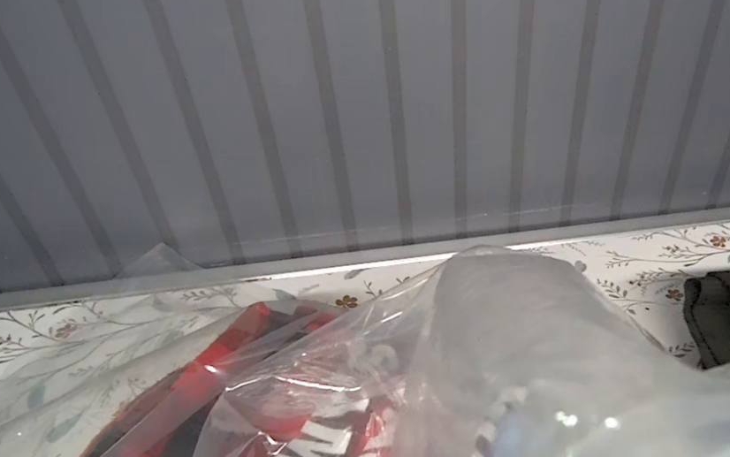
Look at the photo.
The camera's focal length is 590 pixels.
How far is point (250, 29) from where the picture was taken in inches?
18.7 in
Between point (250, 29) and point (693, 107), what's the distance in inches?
15.3 in
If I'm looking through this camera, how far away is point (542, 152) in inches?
21.3 in
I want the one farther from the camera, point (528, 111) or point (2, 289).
point (2, 289)
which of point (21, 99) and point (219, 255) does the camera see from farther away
point (219, 255)
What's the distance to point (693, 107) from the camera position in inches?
20.3 in
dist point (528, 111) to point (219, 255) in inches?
12.3 in
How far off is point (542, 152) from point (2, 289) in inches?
19.9 in
